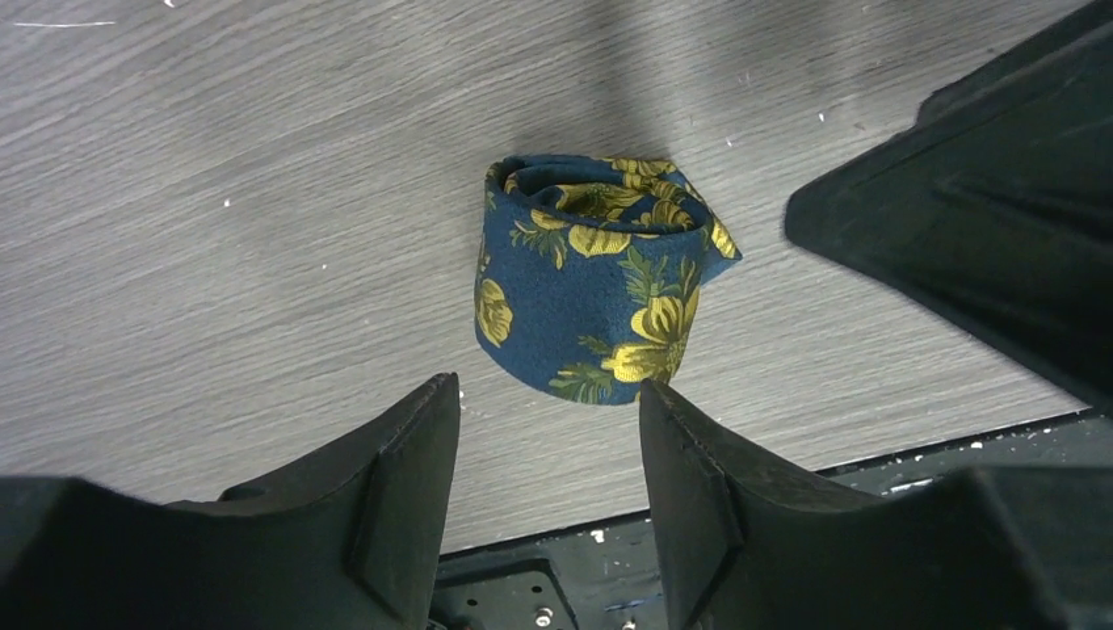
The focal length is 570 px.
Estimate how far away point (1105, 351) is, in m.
0.09
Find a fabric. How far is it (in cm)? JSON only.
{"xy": [604, 243], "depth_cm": 15.5}
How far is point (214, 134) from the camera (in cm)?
22.1
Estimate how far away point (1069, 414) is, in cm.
26.9
